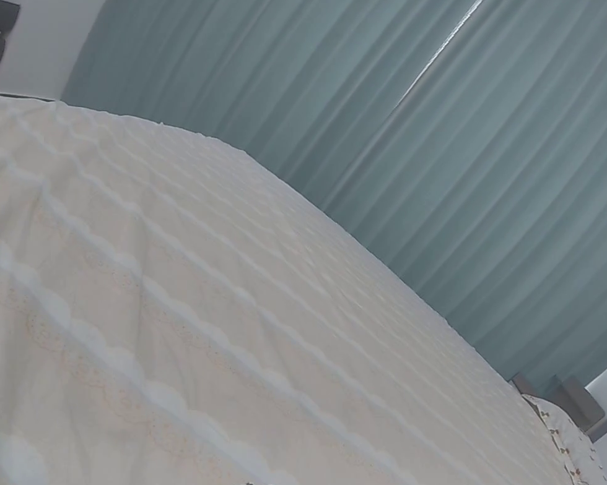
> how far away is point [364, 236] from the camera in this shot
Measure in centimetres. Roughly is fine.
~144 cm
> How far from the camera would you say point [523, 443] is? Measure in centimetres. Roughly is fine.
~61 cm
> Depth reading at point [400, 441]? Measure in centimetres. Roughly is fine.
~26 cm
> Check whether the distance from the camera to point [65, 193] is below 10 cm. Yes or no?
No
